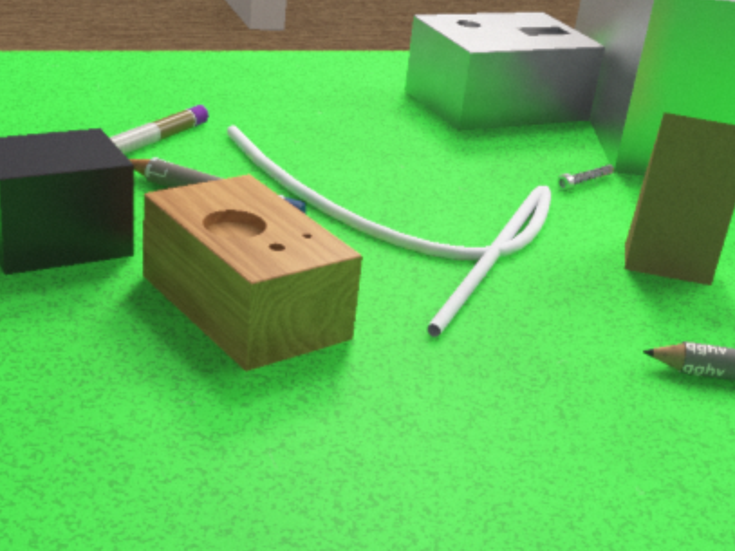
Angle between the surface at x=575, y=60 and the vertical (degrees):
0
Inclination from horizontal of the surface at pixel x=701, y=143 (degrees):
90
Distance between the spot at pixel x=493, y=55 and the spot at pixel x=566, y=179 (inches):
3.9
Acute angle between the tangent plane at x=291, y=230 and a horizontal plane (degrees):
0
